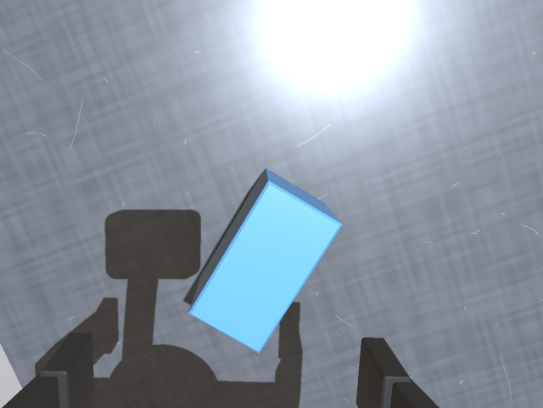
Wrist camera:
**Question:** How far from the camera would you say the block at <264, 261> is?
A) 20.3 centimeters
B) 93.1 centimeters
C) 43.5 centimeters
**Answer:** A) 20.3 centimeters

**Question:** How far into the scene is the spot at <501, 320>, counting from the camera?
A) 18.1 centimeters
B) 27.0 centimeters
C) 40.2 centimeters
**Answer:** B) 27.0 centimeters

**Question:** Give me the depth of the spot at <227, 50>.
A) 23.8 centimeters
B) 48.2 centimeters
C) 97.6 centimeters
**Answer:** A) 23.8 centimeters

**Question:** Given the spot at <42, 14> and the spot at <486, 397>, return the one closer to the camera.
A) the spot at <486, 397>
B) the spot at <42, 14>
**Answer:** B) the spot at <42, 14>

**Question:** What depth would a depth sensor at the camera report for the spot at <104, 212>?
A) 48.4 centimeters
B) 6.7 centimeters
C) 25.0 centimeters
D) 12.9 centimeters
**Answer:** C) 25.0 centimeters

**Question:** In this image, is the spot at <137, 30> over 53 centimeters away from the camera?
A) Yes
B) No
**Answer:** B) No

